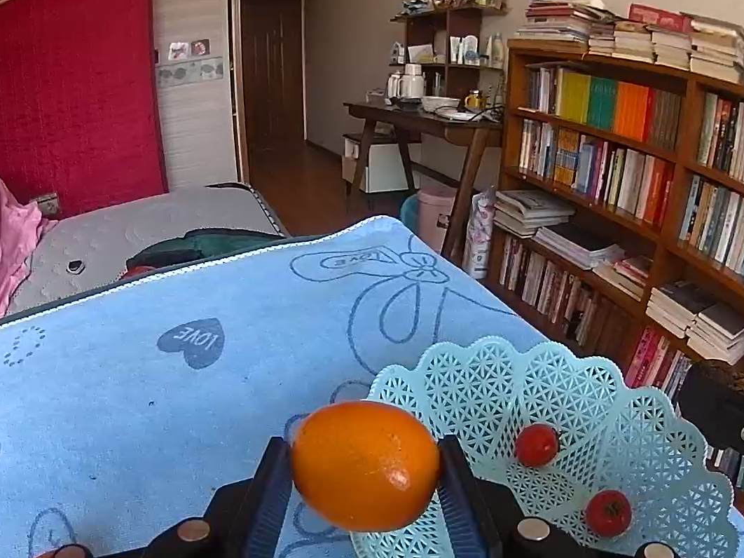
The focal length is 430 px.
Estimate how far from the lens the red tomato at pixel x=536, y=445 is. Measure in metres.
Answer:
Looks like 0.244 metres.
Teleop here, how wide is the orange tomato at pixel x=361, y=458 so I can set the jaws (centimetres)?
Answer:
That'd be about 3.9 centimetres.
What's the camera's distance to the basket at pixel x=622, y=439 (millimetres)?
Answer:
Roughly 240 millimetres from the viewpoint.
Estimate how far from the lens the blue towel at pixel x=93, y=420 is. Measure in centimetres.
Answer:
Somewhere near 28.2 centimetres.
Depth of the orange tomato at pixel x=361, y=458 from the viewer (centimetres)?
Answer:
Maybe 10.5 centimetres.
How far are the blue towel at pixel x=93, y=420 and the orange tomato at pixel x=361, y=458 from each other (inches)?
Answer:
That's roughly 10.8 inches.
